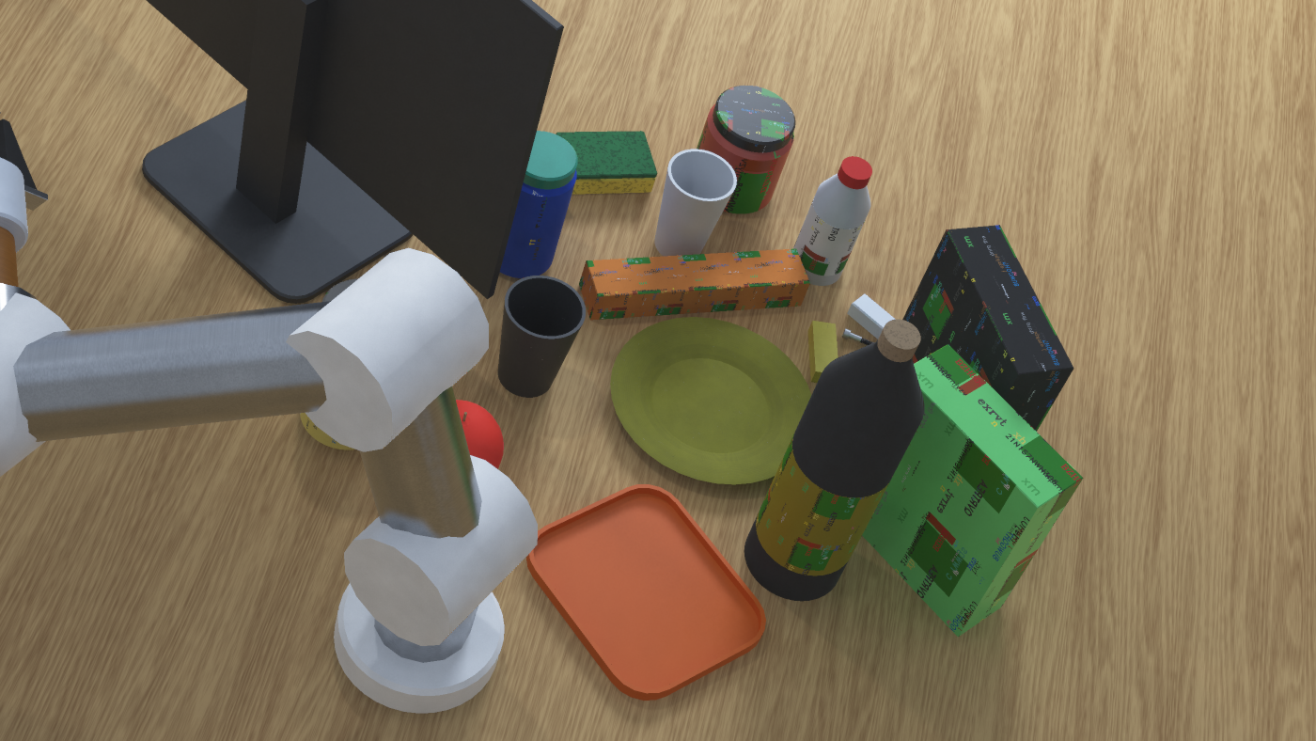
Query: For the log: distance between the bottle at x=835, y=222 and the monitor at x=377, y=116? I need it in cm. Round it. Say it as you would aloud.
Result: Forty-six centimetres
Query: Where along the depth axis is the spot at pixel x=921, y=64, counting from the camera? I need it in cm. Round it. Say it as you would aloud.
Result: Two hundred forty centimetres
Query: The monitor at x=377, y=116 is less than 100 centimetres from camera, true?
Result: No
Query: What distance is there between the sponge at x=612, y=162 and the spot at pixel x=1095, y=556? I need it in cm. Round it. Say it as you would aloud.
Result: Fifty-nine centimetres
